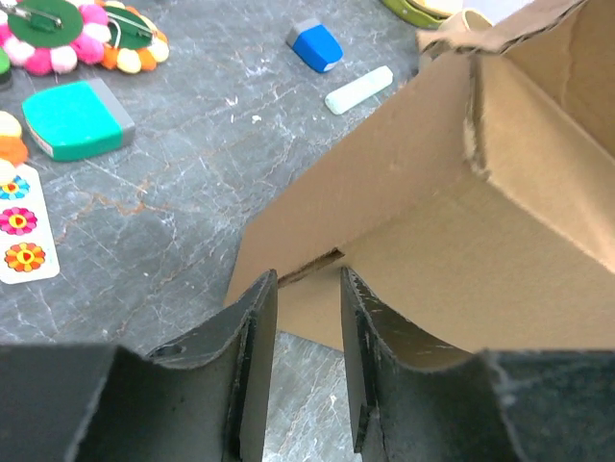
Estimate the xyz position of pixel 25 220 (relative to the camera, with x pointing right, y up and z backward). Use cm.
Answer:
(-16.0, 0.6, -20.8)

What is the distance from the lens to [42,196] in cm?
21.7

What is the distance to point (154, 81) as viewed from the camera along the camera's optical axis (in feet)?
0.953

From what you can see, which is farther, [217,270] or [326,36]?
[326,36]

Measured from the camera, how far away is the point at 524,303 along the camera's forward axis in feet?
0.469

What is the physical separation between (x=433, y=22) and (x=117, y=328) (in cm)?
58.1

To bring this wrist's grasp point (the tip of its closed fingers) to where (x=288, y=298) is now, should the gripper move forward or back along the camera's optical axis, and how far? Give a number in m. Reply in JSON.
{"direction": "forward", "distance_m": 0.032}

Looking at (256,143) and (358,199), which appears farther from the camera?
(256,143)

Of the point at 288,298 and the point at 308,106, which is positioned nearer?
the point at 288,298

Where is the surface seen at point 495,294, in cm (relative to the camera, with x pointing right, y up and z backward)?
(6.8, -2.3, -14.1)

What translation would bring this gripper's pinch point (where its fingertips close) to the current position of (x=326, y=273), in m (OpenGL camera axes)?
(0.007, 0.002, -0.003)

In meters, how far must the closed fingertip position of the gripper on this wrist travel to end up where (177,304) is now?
0.120

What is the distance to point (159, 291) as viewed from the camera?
23.0 cm

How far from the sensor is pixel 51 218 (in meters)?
0.216

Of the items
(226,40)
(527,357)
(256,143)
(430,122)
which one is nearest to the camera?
(527,357)

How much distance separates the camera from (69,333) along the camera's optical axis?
199 mm

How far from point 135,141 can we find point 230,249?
0.101 meters

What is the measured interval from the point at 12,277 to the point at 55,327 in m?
0.034

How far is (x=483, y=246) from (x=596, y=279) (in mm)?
41

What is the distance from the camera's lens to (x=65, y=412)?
0.100ft

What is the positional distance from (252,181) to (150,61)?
0.117m

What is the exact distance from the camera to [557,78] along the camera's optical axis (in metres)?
0.117

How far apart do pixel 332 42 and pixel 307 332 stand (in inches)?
12.24

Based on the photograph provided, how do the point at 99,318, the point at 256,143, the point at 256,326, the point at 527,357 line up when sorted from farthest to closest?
the point at 256,143 > the point at 99,318 > the point at 256,326 > the point at 527,357

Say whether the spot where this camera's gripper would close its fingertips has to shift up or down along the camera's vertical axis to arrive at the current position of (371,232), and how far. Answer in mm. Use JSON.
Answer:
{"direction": "up", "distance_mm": 18}

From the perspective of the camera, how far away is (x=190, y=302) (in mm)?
237

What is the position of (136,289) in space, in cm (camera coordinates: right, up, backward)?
(-10.5, -3.4, -22.4)
